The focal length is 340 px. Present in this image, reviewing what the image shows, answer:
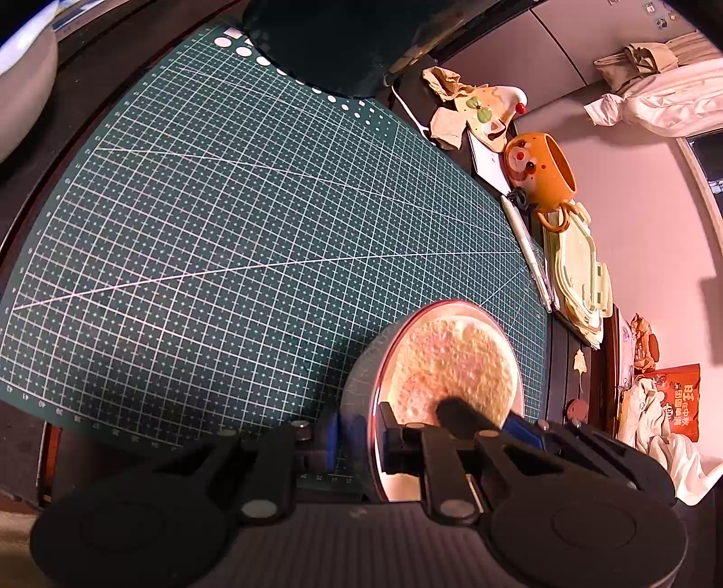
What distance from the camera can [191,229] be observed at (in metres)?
0.15

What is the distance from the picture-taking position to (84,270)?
0.12 metres

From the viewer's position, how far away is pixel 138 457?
122 millimetres

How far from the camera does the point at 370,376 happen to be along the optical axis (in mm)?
128

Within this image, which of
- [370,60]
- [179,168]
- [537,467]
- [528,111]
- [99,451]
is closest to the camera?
[537,467]

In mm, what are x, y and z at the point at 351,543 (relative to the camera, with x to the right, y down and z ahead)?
(-1, 37, 50)

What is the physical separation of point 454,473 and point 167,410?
5.02 inches

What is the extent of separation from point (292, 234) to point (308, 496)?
144mm

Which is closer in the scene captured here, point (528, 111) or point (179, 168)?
point (179, 168)

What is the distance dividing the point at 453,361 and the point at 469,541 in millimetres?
112

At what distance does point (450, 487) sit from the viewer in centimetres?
6.6

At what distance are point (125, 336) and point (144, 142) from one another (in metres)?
0.11

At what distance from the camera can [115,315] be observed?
0.12m

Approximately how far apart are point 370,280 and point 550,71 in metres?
1.71

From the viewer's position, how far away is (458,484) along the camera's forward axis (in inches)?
2.65

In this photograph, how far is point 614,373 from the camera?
2.118 feet

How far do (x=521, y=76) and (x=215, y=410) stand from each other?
5.961ft

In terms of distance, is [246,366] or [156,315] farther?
[246,366]

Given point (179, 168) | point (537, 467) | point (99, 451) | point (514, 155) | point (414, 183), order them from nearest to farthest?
1. point (537, 467)
2. point (99, 451)
3. point (179, 168)
4. point (414, 183)
5. point (514, 155)

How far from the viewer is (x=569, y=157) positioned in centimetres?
121.2

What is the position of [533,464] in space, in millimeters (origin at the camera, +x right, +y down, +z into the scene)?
(48, 37, 77)

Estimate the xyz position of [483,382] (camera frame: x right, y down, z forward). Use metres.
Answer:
(0.062, 0.026, 0.158)

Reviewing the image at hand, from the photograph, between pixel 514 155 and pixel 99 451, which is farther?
pixel 514 155
